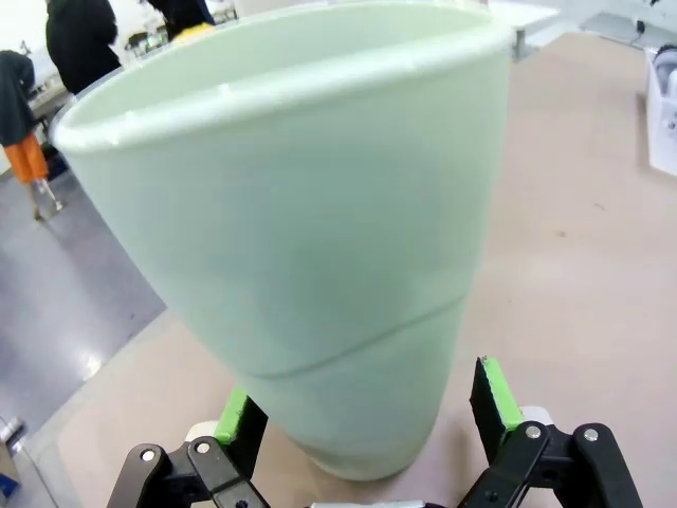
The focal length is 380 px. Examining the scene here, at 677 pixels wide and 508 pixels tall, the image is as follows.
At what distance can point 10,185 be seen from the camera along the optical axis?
10.488ft

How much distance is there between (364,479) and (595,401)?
0.119 metres

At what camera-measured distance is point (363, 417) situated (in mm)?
100

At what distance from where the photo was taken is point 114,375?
0.211 metres

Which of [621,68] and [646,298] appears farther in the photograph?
[621,68]

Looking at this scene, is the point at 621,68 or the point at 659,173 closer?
the point at 659,173

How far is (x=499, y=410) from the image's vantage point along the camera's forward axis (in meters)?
0.103

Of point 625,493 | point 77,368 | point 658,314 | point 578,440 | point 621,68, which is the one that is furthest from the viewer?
point 77,368

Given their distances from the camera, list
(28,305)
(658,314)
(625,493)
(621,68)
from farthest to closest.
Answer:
(28,305)
(621,68)
(658,314)
(625,493)

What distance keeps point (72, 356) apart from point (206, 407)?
1.643 meters

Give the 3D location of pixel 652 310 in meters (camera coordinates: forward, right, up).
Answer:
(0.178, 0.192, -0.031)

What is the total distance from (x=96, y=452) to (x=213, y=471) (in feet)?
0.494

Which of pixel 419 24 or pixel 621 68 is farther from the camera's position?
pixel 621 68

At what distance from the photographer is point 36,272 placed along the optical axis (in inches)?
73.62

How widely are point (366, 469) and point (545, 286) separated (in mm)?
152

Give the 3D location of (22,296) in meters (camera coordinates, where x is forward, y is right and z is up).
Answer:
(1.723, -1.879, -0.220)

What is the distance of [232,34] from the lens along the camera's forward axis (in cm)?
9.2

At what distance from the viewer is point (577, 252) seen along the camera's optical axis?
0.224 metres

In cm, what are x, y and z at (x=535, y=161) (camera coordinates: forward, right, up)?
(30.6, 17.7, 8.9)

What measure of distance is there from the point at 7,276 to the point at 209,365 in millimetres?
2743

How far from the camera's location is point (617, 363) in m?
0.163

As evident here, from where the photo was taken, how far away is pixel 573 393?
0.159 metres

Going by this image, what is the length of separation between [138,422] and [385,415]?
0.523ft
